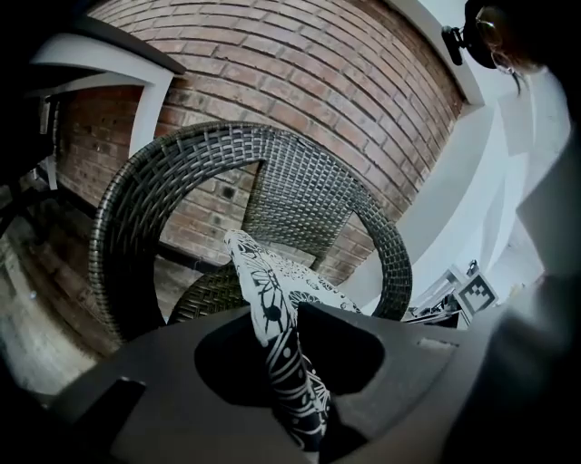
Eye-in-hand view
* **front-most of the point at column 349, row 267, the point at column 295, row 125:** the point at column 295, row 125
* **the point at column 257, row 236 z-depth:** 12.5 inches
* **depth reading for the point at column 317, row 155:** 12.3 inches
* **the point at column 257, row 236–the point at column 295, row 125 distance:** 13.2 inches
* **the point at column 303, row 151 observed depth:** 11.5 inches
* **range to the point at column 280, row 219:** 12.9 inches
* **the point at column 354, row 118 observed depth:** 13.1 inches
